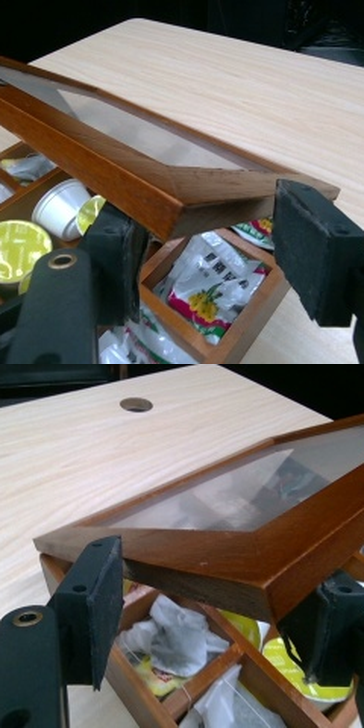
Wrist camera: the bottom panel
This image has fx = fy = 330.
Distance of point (341, 712) from the lens? Measure in cm. Digits only. Answer: 17.5
what depth is point (208, 460) at
Measure in cm. Digits only. Answer: 41.5
What's the camera depth reading for point (360, 607)? Measure in cm. Digits only. Answer: 7.1
I'd like to know which is nearer the camera: point (176, 598) or point (232, 704). Answer: point (232, 704)
Which one is farther, camera-wise: point (55, 565) or point (331, 548)? Answer: point (55, 565)
how far is it point (208, 460) to point (55, 565)
Measure in cm. Digits only. Answer: 26.2
